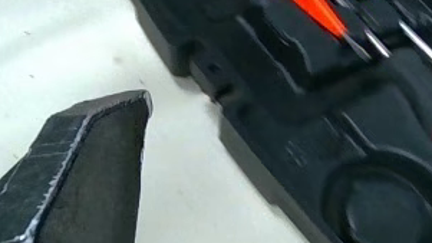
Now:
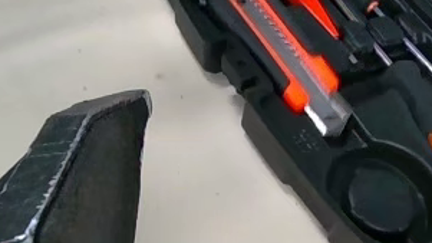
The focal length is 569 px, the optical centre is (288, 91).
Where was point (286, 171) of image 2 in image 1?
[272, 192]
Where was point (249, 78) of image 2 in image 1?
[223, 85]
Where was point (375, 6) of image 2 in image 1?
out of view
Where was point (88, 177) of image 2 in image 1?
on the gripper
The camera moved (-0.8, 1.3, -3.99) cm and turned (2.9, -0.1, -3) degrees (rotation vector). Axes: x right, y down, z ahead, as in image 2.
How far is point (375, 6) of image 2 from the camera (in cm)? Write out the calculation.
In image 1: out of view, so can't triangulate
Depth by eye ≈ 34.0 cm
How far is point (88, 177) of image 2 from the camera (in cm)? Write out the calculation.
In image 1: it moves with the camera, so can't triangulate
Depth by eye ≈ 7.0 cm
